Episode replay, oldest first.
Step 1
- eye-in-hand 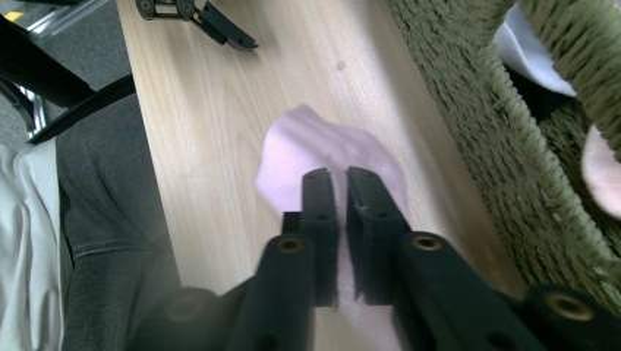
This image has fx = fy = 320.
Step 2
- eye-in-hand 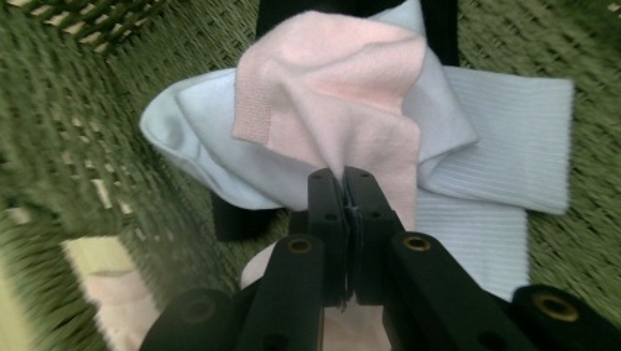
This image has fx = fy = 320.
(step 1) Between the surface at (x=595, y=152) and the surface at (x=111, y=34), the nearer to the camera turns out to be the surface at (x=595, y=152).
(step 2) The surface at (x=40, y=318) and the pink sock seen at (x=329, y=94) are 111 millimeters apart.
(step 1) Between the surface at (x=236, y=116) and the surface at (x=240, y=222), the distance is 74 millimeters.
